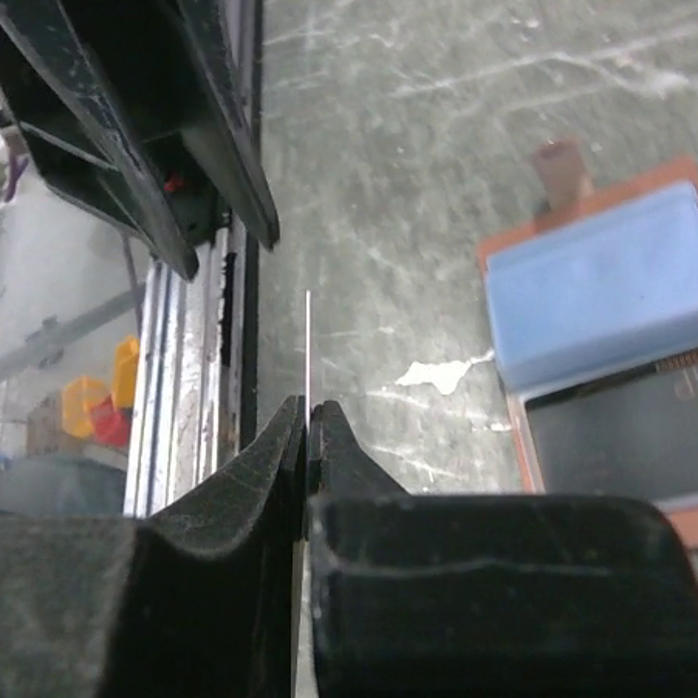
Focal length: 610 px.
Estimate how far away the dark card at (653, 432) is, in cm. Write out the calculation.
Real size ≈ 5.2 cm
Edge pixels: (634, 369), (674, 499)
Size in pixels = sqrt((674 - 634)^2 + (499 - 369)^2) = 136 px
Distance = focal length * real size / size in pixels = 610 * 5.2 / 136 = 23.3 cm
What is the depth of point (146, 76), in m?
0.209
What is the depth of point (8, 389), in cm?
60.9
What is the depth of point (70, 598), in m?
0.035
